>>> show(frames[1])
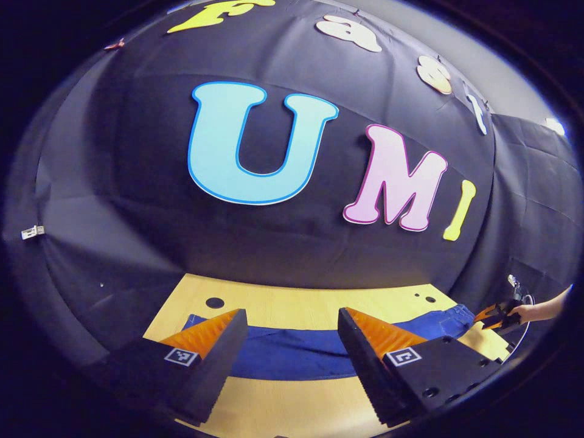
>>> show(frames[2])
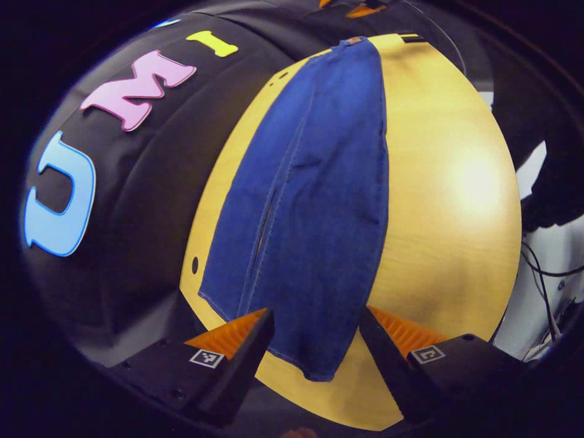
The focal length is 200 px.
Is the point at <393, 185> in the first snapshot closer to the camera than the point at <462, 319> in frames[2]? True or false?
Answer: False.
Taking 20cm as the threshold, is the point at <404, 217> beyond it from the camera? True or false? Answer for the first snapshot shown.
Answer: True.
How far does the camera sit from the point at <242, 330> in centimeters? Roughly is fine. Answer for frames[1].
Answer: 13
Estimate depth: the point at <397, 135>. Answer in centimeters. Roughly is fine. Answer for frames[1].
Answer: 35
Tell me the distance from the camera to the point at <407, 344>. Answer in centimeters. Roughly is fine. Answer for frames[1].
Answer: 7
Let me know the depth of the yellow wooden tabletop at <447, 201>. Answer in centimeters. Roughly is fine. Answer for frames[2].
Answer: 14
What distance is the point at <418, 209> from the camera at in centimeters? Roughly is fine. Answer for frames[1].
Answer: 42
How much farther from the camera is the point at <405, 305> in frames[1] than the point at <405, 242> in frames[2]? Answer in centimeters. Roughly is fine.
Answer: 25
